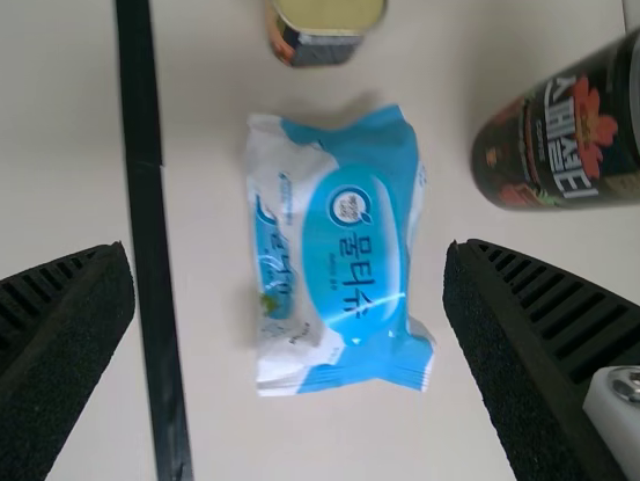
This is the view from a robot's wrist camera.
Find out if the surface at (483, 81) is farther than 200 millimeters from the camera
(yes/no) Answer: Yes.
What is the depth value of the surface at (42, 259)? Use a full sentence. Answer: From where the picture was taken, the surface at (42, 259) is about 228 millimeters away.
Determine the additional camera distance of the surface at (213, 36) over the surface at (315, 24). Use a full sentence. Answer: Behind the surface at (315, 24), at a greater camera distance, sits the surface at (213, 36), by 36 millimeters.
Q: distance between the surface at (42, 259) and the surface at (315, 24)? Use a full sentence. Answer: A string stretched from the surface at (42, 259) to the surface at (315, 24) would measure 177 millimeters.
the depth at the surface at (52, 434)? Use a full sentence. Answer: The distance between the lens and the surface at (52, 434) is 79 millimeters.
How far back from the lens is the surface at (466, 169)? Use a full sentence. Answer: The camera sees the surface at (466, 169) at a depth of 272 millimeters.
The surface at (466, 169) and the surface at (213, 36): distance? Use a full sentence. Answer: A straight line from the surface at (466, 169) to the surface at (213, 36) would be 165 millimeters long.
